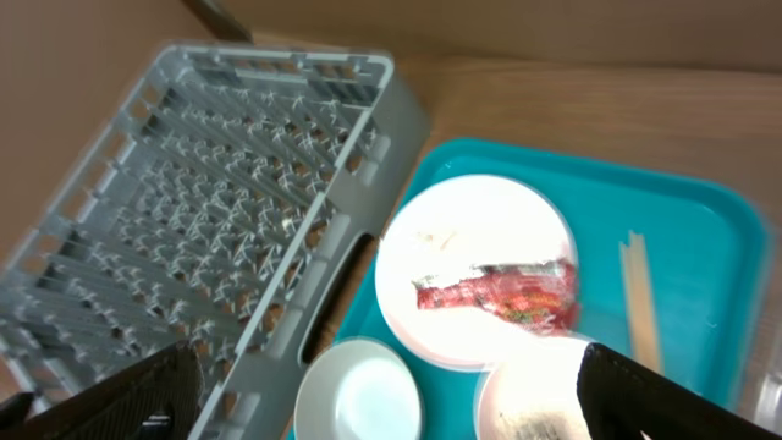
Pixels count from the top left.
**Question:** Is the gripper more to the left than the white bowl near (357, 399) is? True or false?
**Answer:** false

**Question:** What distance lies between the teal tray near (701, 227) and the tips of the gripper? [centimetres]
**Answer:** The distance separating the teal tray near (701, 227) from the fingertips is 34.3cm.

**Question:** For the hand to aim right at the white bowl near (357, 399), up or down according to its camera?
**Answer:** In image space, the end effector points at the white bowl near (357, 399) after moving down.

**Question:** Work out how far the white bowl near (357, 399) is from the camera's viewpoint. [centimetres]
**Answer:** The z-distance from the camera to the white bowl near (357, 399) is 37.9cm.

